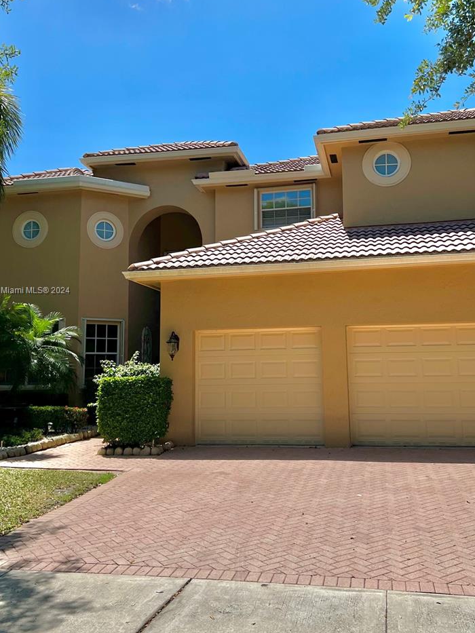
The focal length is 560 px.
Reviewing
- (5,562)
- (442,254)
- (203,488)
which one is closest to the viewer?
(5,562)

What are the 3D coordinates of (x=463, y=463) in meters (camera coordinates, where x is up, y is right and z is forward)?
(-2.37, 3.66, 9.09)

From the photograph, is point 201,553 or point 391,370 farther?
point 391,370

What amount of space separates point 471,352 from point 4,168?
11762 mm

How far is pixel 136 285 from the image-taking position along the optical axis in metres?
17.1

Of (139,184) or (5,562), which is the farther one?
(139,184)

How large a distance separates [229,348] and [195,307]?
110cm

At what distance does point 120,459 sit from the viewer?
34.5 ft

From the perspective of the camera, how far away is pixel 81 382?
1566 cm

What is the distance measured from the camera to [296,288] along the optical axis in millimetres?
11139

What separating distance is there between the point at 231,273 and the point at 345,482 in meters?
4.78

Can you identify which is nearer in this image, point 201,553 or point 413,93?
point 201,553

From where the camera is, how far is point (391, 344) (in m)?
10.9

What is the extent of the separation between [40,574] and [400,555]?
10.5ft

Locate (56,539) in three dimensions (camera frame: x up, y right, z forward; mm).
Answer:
(-2309, -1873, 5961)

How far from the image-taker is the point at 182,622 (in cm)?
399

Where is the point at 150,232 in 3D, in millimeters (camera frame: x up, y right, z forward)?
(2805, -2891, 18529)

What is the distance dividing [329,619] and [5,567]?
3.03m

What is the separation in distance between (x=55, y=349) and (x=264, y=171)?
7.55m

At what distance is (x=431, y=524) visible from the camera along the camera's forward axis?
6012 mm

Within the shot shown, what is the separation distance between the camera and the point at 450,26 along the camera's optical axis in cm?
627

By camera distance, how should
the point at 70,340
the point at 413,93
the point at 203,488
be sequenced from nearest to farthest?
1. the point at 413,93
2. the point at 203,488
3. the point at 70,340

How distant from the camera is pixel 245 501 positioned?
280 inches
